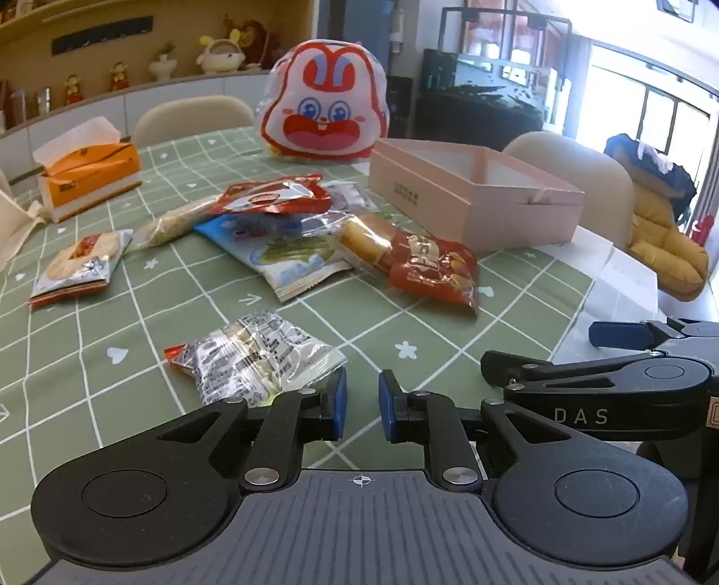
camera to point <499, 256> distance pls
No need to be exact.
Approximately 30 cm

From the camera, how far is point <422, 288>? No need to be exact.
Approximately 23 cm

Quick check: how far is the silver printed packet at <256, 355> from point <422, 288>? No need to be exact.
Approximately 12 cm

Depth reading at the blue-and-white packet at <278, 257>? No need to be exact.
Approximately 24 cm

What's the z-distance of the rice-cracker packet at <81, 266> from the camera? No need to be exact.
Approximately 20 cm

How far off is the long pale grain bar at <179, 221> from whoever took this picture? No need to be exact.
Approximately 27 cm

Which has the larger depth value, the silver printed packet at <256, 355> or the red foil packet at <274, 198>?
The red foil packet

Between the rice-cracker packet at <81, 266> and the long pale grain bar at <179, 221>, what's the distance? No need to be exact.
Approximately 10 cm

